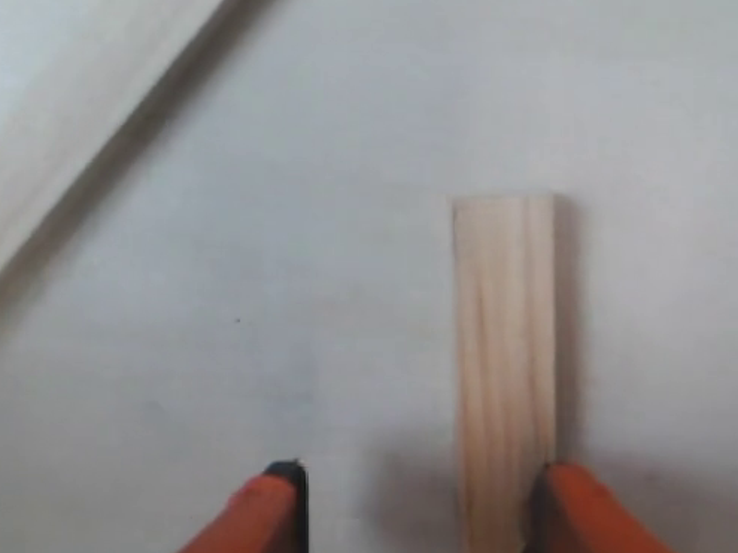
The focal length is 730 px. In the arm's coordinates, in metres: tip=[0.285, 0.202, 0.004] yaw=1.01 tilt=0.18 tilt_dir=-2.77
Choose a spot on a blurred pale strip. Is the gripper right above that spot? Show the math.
Blurred pale strip: pixel (58, 143)
Going straight down, the gripper lands at: (438, 470)
Error right in the picture ≈ -0.070 m
Error up in the picture ≈ 0.057 m
Picture right, in the arm's axes = (cos(yaw), sin(yaw)) = (cos(1.01), sin(1.01)) = (0.532, 0.847)
Picture up, in the arm's axes = (-sin(yaw), cos(yaw)) = (-0.847, 0.532)
Move = error right * picture right + error up * picture up = -0.070 * (0.532, 0.847) + 0.057 * (-0.847, 0.532) = (-0.086, -0.029) m
New position = tip + move = (0.285, 0.202) + (-0.086, -0.029) = (0.199, 0.173) m
Length of the move = sqrt((-0.086)^2 + (-0.029)^2) = 0.091 m
Lined up (within 0.02 m)? 0.091 >= 0.02, so no
